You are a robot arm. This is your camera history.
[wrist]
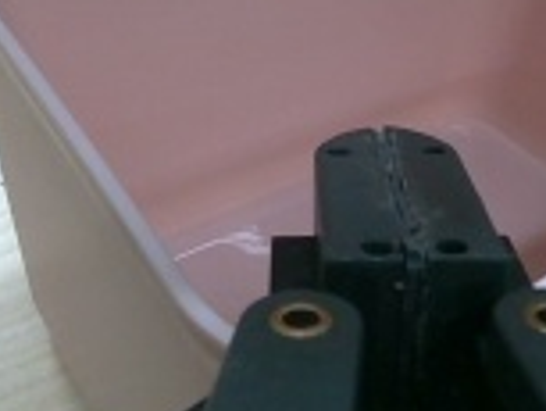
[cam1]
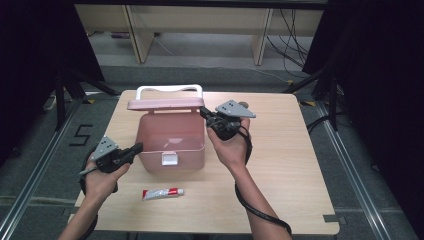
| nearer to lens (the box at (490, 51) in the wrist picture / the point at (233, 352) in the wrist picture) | The point at (233, 352) in the wrist picture. |
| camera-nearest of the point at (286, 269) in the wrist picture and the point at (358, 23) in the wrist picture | The point at (286, 269) in the wrist picture. |
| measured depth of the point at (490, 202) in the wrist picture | 0.307 metres. |
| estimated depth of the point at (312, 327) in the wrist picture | 0.075 metres. |
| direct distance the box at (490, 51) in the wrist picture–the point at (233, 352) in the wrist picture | 0.272 metres. |
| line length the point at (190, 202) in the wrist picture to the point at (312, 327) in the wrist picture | 0.210 metres. |
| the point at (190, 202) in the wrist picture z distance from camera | 0.282 metres. |
